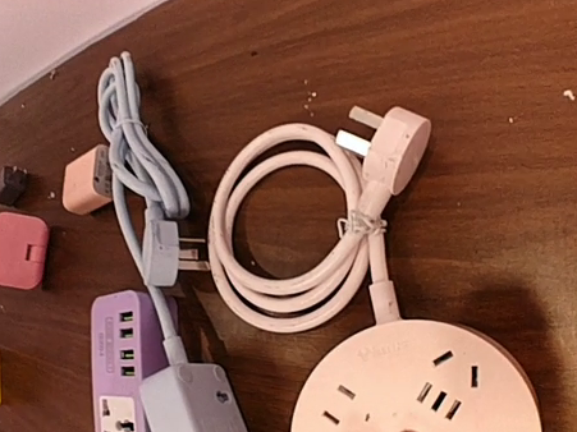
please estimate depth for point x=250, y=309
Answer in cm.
Somewhere near 22.0 cm.
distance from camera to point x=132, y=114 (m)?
About 0.285 m.
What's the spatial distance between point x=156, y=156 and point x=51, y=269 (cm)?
I'd say 18.1 cm.
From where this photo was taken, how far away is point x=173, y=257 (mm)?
221 mm, roughly.
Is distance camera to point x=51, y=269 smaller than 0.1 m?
No.
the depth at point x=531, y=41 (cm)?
Roughly 18.2 cm from the viewpoint.
